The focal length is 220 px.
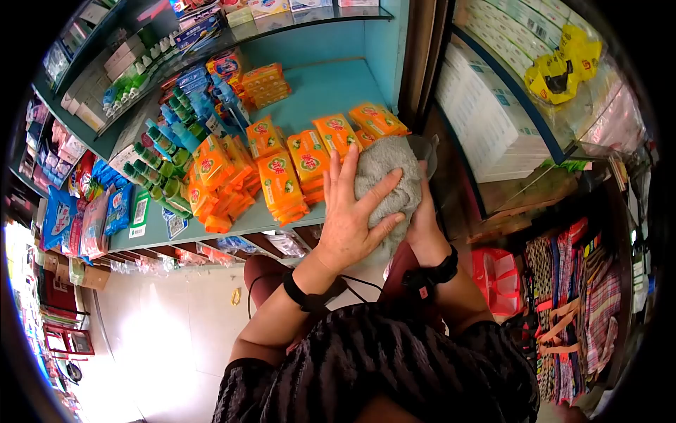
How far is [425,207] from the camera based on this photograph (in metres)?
0.283

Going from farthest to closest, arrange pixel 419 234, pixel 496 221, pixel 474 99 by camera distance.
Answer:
pixel 496 221 > pixel 474 99 > pixel 419 234

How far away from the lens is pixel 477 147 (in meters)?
0.394

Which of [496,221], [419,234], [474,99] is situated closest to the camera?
[419,234]

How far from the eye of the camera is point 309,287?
0.293m

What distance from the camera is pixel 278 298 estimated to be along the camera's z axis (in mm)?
302

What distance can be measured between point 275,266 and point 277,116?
45.2 centimetres

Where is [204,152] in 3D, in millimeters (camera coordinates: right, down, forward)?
(-265, -132, 369)

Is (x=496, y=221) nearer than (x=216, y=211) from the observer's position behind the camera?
No

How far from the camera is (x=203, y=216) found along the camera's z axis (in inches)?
15.25

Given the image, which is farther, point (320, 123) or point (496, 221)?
point (496, 221)

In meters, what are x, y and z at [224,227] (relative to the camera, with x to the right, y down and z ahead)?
(-0.254, 0.024, 0.450)

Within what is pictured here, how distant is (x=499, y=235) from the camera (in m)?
0.813

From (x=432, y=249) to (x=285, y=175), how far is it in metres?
0.286

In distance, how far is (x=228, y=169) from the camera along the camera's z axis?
0.356m

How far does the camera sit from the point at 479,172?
41.3 centimetres

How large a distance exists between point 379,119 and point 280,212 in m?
0.302

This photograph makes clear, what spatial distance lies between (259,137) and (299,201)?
18.3 cm

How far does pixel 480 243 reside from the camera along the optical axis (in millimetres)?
971

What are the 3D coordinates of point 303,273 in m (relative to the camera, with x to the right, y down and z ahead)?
(-0.046, 0.079, 0.297)

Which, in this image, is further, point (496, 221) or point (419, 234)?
point (496, 221)

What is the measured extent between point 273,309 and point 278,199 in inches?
7.47

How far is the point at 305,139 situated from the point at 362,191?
21.4 cm
